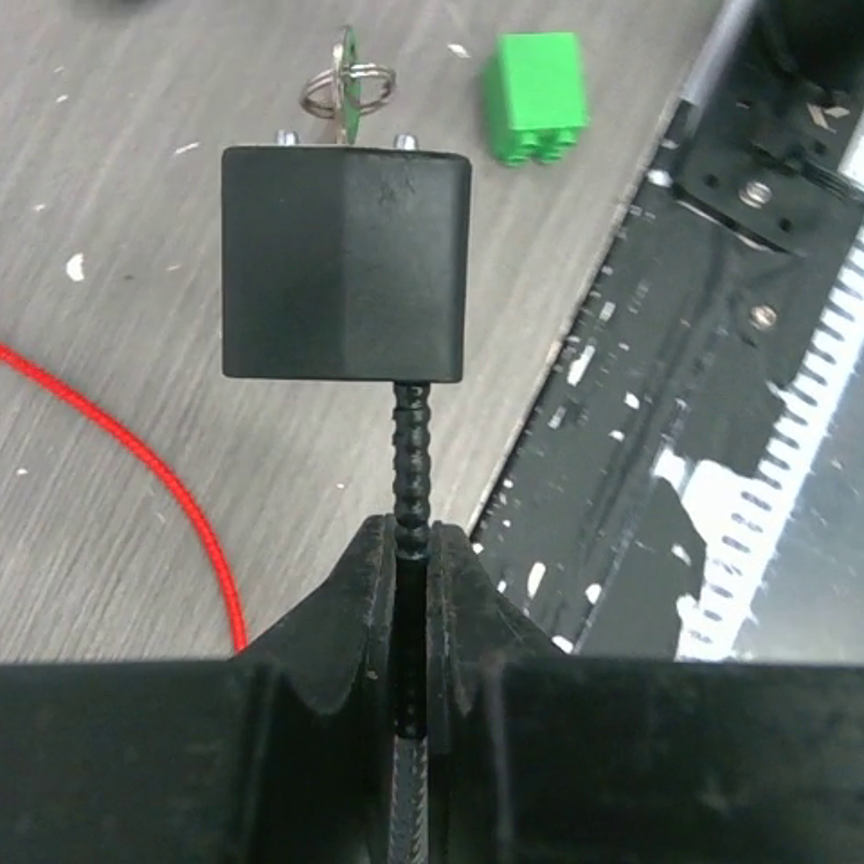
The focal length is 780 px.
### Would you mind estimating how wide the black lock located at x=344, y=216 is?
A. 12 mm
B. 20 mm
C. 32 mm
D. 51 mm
C

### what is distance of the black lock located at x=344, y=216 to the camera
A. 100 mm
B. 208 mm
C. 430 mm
A

